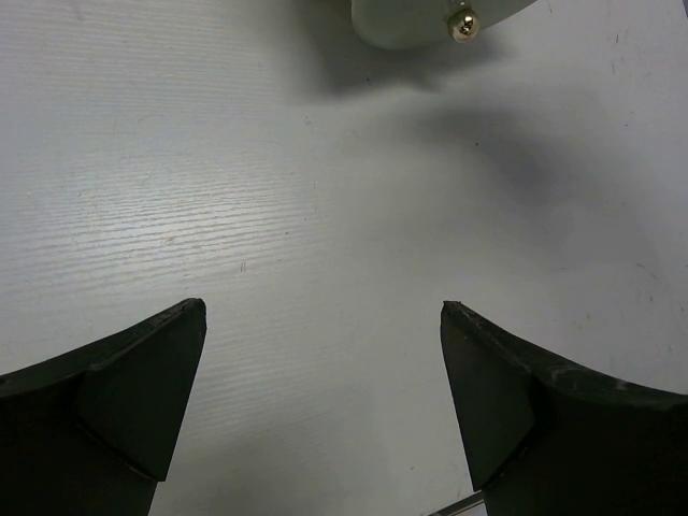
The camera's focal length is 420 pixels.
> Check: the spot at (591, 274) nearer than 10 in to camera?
no
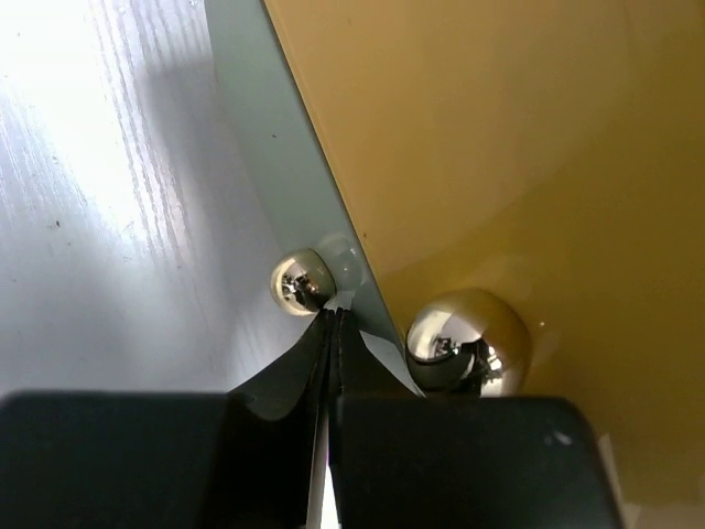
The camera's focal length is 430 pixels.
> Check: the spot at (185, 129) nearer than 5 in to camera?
no
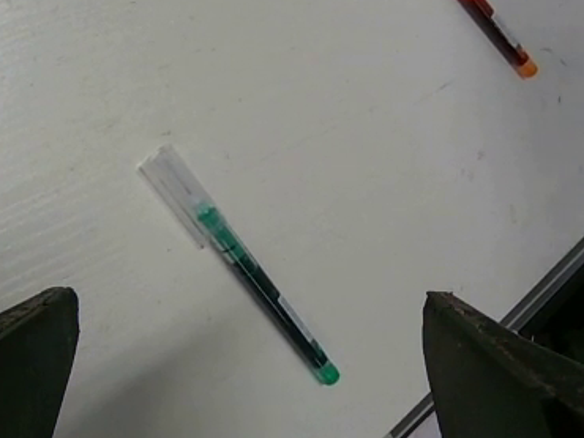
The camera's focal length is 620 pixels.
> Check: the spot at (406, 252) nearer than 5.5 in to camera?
no
